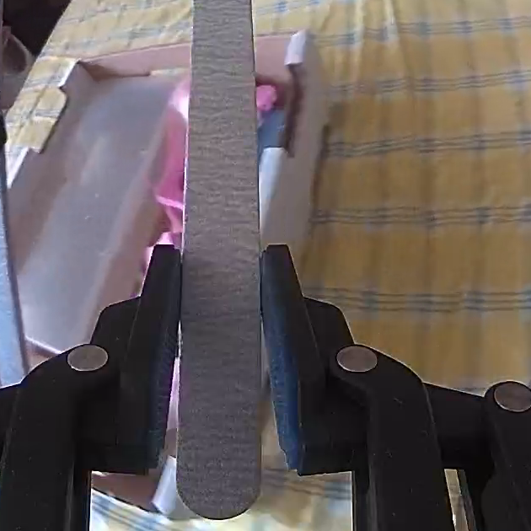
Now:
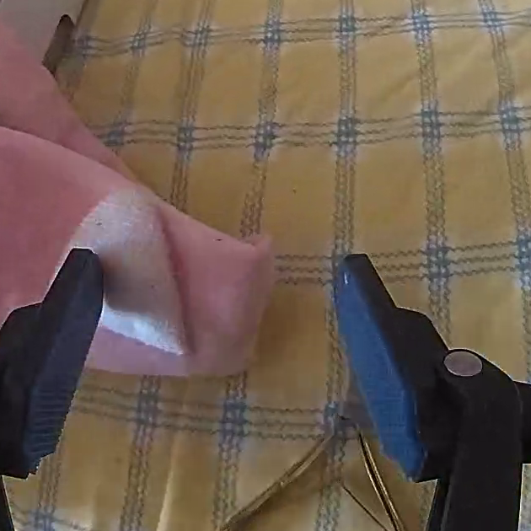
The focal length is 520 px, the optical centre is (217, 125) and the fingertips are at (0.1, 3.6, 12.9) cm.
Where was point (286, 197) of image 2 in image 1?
[496, 256]
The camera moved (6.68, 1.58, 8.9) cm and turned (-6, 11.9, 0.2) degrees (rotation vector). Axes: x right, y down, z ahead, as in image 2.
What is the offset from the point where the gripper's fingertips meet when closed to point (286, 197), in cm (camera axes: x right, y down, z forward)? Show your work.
In image 1: (496, 256)
Lens distortion: too large to triangulate
Estimated depth ≈ 16.4 cm
Right of the camera = (x − centre x) × depth ÷ focal length = (286 − 217) × 16.4 ÷ 520 = 2.2 cm
Down from the camera = (y − centre y) × depth ÷ focal length = (197 − 125) × 16.4 ÷ 520 = 2.3 cm
Offset = (right, down, depth) − fingertips = (2.2, 2.3, 16.4) − (0.1, 3.6, 12.9) = (2.1, -1.3, 3.5) cm
Between the fingers? no
